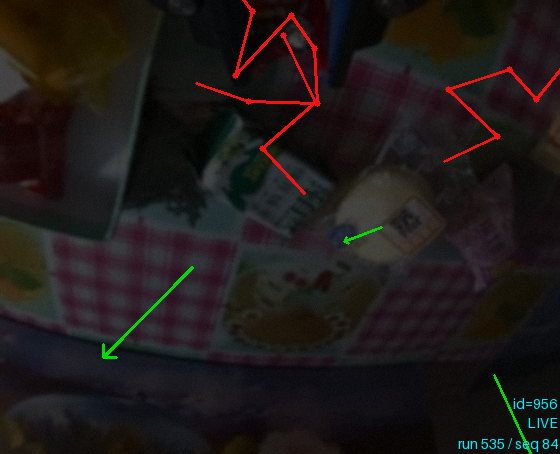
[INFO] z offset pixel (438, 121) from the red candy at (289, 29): 10 centimeters
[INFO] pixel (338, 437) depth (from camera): 30 centimeters
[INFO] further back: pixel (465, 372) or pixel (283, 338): pixel (465, 372)
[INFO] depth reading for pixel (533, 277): 32 centimeters
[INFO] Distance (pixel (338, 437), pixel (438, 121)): 28 centimeters
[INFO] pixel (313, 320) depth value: 29 centimeters
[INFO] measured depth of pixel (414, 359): 37 centimeters
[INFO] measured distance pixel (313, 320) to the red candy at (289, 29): 24 centimeters
